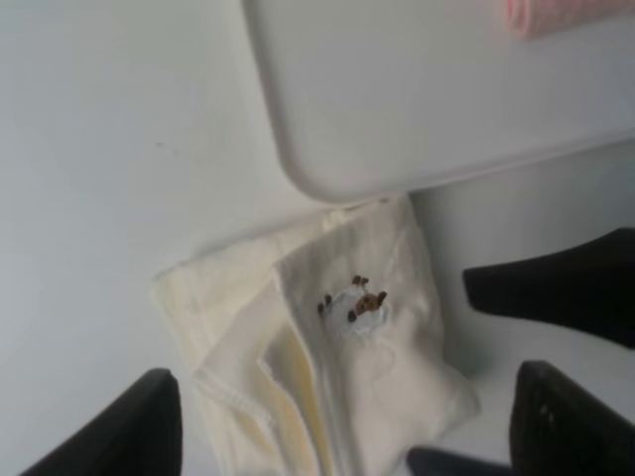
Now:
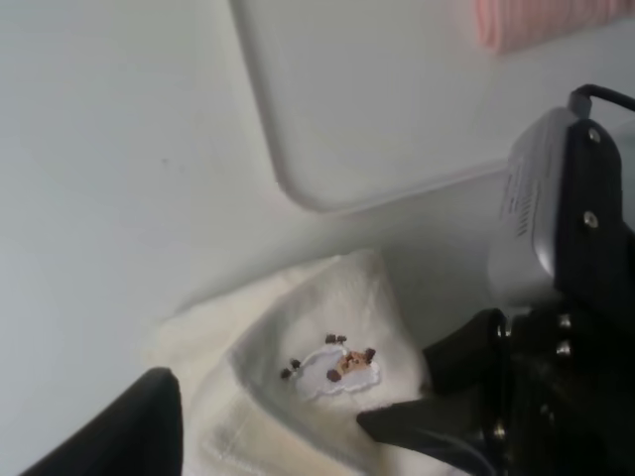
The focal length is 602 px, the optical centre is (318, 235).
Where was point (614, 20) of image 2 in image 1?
out of view
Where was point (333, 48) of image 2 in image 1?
[348, 24]
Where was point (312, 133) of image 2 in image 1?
[320, 116]
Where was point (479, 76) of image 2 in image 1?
[503, 62]
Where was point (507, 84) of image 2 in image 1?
[533, 71]
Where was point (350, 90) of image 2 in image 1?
[364, 71]
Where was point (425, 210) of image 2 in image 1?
[437, 204]
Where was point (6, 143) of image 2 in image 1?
out of view
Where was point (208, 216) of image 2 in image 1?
[206, 202]
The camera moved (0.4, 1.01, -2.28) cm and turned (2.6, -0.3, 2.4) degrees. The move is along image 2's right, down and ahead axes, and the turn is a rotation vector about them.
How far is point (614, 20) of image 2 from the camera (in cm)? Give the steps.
Same point in image 1: out of view, so can't triangulate
Depth: about 37.5 cm
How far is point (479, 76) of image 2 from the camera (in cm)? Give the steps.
Same point in image 1: (503, 62)
Lens distortion: small
Without the rotation = (503, 62) rotated by (-2.6, 0.3, -2.4) degrees = (497, 83)
Parallax in x = 497 - 479 = 18 px
Pixels from centre = 497 - 318 = 179 px
Depth = (focal length * move right - pixels from centre * move ahead) / parallax = (602 * 0.4 - 179 * (-2.28)) / 18 = (240.8 - (-408.12)) / 18 = 648.92 / 18 = 36.1 cm
